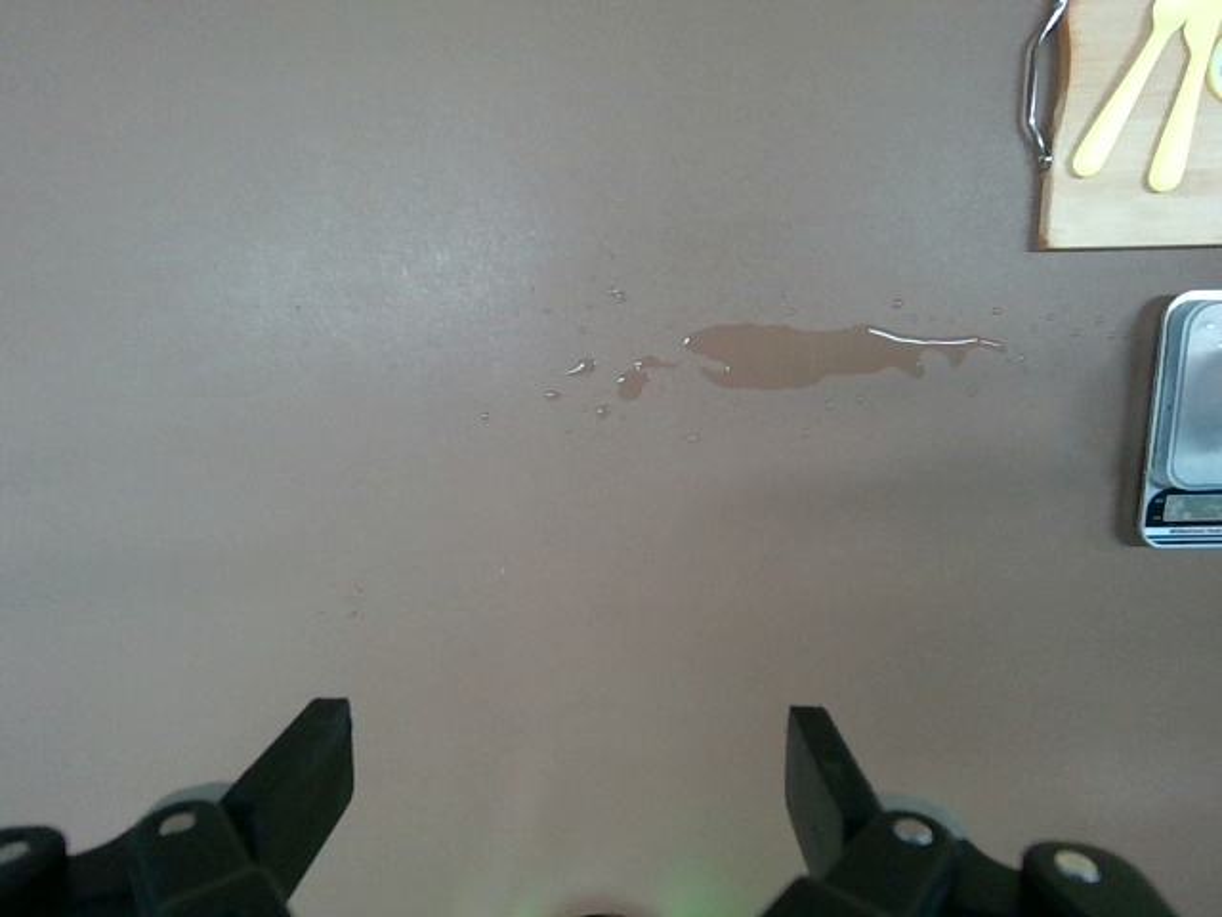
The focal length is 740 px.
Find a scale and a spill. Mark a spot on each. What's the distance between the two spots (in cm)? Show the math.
Scale: at (1180, 482), depth ≈ 56.7 cm
Spill: at (770, 358), depth ≈ 59.2 cm
Gap in the image plane ≈ 32.8 cm
Depth gap = 59.2 - 56.7 = 2.5 cm
Straight-line distance = √(gap in the image plane² + depth gap²) = √(32.8² + 2.5²) = 32.9 cm
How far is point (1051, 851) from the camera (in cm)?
10.2
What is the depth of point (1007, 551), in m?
0.620
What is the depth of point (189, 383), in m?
0.608
